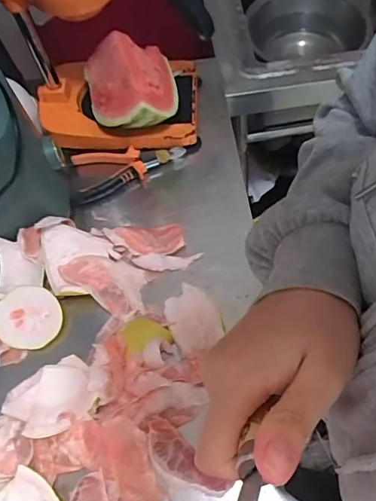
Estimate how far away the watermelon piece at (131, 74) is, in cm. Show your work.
Opposite edges: (126, 34), (126, 129)
Physical size ≈ 14.2 cm
Size in pixels = 129 − 34 = 95 px
Focal length ≈ 440 px
Depth = focal length × physical size / size in pixels = 440 × 14.2 / 95 = 65.8 cm
